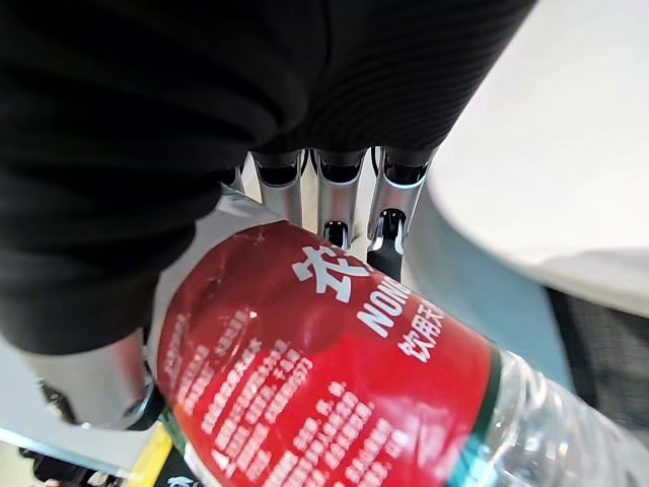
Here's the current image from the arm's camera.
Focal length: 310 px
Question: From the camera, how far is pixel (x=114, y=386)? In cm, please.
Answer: 7.0 centimeters

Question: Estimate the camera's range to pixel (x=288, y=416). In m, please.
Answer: 0.067 meters

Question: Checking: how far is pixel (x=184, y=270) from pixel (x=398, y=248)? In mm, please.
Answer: 94 millimeters

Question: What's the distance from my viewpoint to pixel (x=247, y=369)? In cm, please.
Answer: 7.1 centimeters

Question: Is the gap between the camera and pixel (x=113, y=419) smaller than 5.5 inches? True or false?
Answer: true

